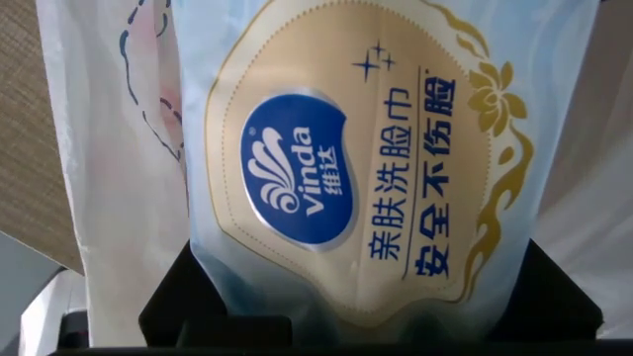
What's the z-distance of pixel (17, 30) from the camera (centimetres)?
Roughly 15.1 centimetres from the viewpoint.
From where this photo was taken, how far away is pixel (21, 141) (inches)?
About 6.3 inches from the camera.
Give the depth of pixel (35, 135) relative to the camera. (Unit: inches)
Roughly 6.3 inches.
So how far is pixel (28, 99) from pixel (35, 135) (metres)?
Looks like 0.018 metres.
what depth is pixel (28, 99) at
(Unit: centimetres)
The depth is 15.7 centimetres.
